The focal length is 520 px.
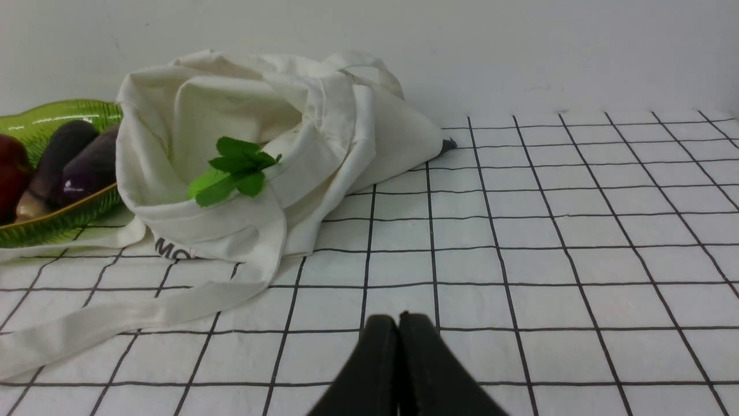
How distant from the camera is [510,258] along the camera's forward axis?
0.390m

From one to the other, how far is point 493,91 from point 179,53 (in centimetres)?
33.4

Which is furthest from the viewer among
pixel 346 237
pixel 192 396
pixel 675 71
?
pixel 675 71

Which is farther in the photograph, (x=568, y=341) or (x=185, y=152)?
(x=185, y=152)

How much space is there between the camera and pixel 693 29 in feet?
1.747

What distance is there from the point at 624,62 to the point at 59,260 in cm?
55.9

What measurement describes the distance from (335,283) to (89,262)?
0.182m

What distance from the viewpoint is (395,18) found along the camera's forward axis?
0.520m

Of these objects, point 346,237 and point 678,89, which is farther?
point 678,89

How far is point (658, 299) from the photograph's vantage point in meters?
0.357

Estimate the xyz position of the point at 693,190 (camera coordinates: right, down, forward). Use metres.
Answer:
(0.288, -0.021, 0.467)

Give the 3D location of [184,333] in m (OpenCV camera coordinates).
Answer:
(-0.116, 0.075, 0.329)

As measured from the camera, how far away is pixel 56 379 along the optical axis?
30.2cm

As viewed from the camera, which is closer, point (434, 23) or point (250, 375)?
point (250, 375)

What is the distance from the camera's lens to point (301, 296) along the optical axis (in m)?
0.356

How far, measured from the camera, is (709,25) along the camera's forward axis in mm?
530

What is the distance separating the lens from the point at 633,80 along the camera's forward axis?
567 millimetres

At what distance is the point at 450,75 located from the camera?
55.9 cm

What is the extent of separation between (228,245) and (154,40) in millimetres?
281

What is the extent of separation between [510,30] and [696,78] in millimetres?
218

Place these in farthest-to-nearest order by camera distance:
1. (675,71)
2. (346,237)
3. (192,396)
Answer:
(675,71) → (346,237) → (192,396)

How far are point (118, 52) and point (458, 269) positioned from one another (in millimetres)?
417

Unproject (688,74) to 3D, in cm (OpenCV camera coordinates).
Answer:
(34.3, -15.0, 56.5)
